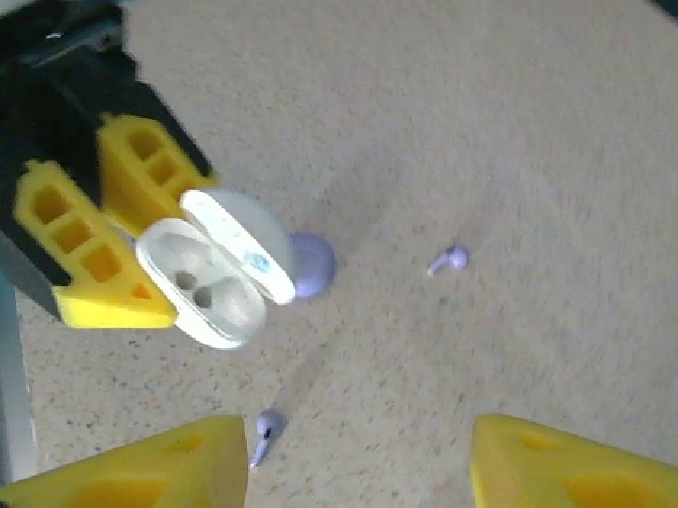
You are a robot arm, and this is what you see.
> Tell me which of the spot at pixel x=291, y=100 and the spot at pixel x=111, y=51 is more distant from the lens. Reply in plain English.
Farther: the spot at pixel x=291, y=100
> Camera-to-spot at pixel x=103, y=460 range? Reply in plain English.
Roughly 7.5 centimetres.
> Estimate how far from the lens the spot at pixel x=15, y=410 is. Reply in plain English.
Approximately 36.4 centimetres.
> How far back from the lens is the spot at pixel x=617, y=156? Reply in plain English.
Roughly 49.9 centimetres from the viewpoint.
> Looking at this photo, what's the depth of the spot at pixel x=421, y=318? Reply in plain English.
Roughly 40.5 centimetres.
> distance from camera to the spot at pixel x=240, y=351? Reply in plain English.
The spot at pixel x=240, y=351 sits about 38.8 centimetres away.
